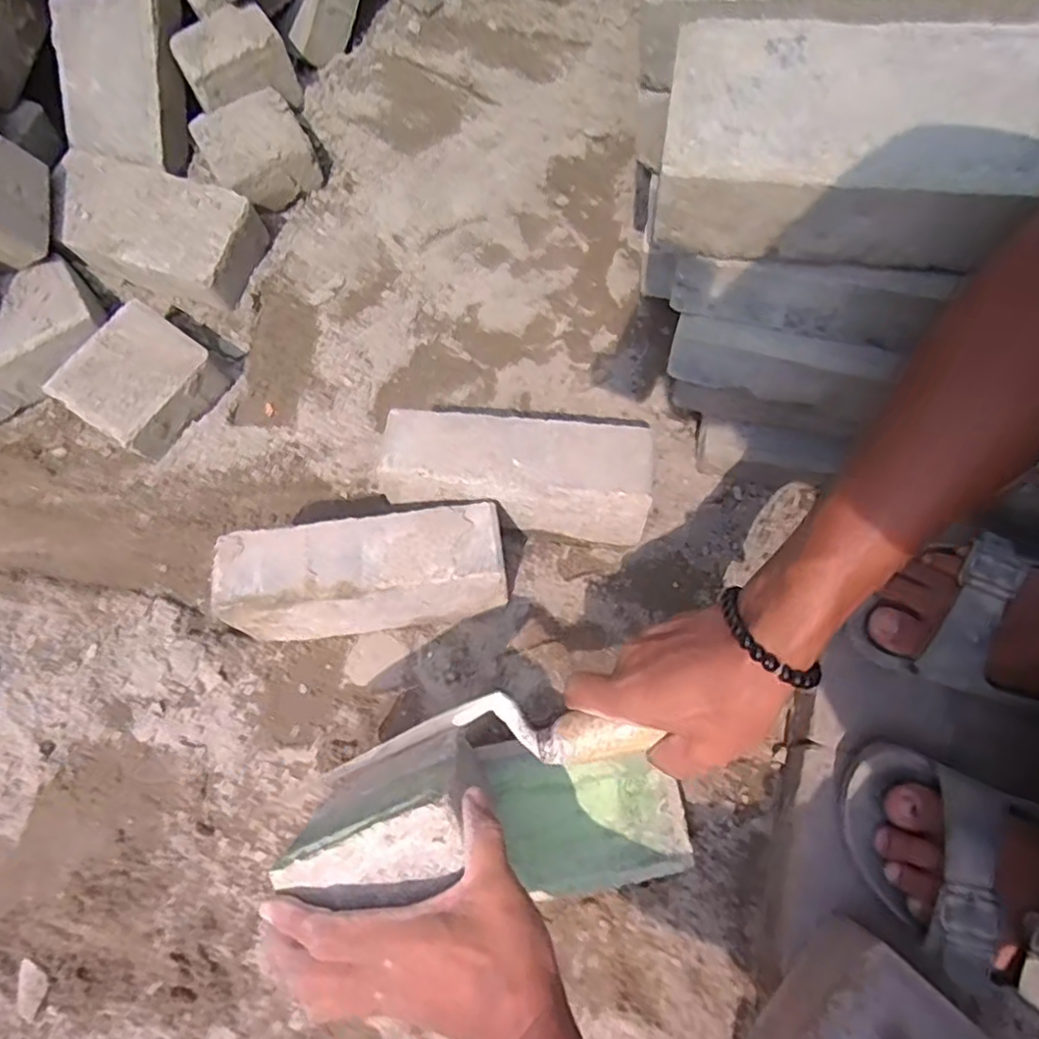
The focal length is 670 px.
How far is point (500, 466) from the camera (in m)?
0.51
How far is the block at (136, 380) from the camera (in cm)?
64.6
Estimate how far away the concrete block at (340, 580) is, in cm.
54.1
